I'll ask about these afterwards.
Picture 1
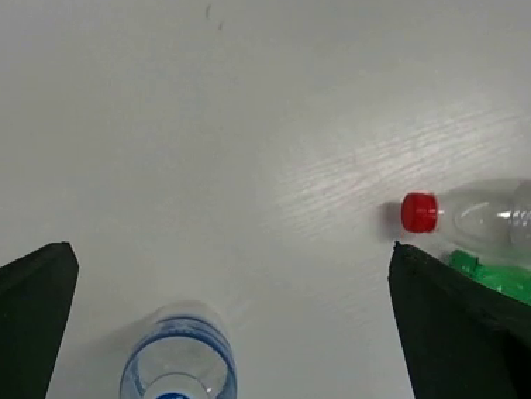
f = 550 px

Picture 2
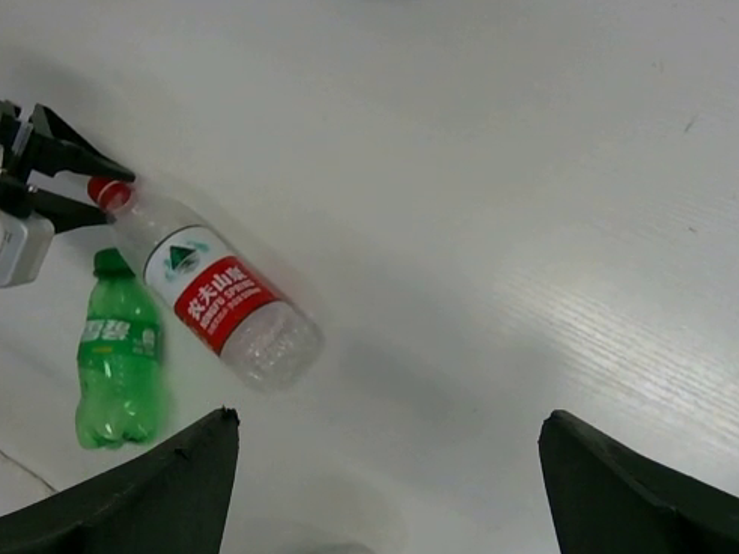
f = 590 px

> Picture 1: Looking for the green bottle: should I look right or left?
right
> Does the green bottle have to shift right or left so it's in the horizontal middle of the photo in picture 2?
right
